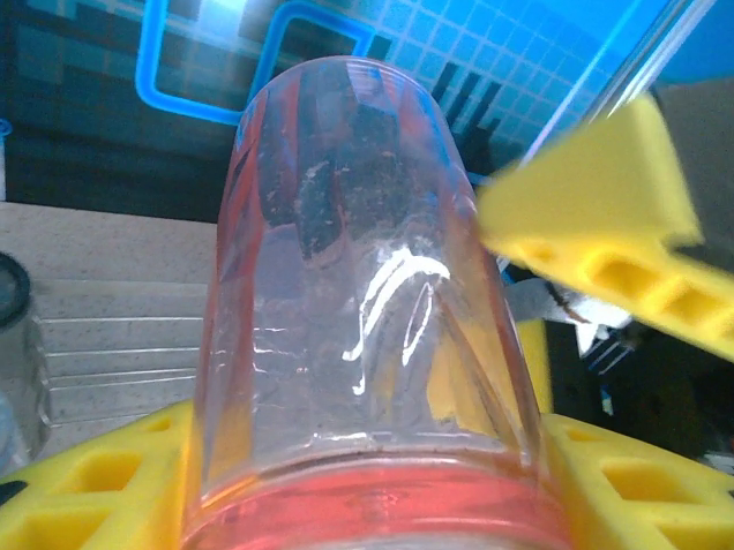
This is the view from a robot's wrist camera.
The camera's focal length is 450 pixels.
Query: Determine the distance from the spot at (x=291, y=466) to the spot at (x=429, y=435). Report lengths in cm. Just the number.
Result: 2.0
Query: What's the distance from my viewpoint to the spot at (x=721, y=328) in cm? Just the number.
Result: 8.0
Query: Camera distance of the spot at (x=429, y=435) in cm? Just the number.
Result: 6.6
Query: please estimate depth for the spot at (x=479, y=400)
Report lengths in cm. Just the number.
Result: 7.2
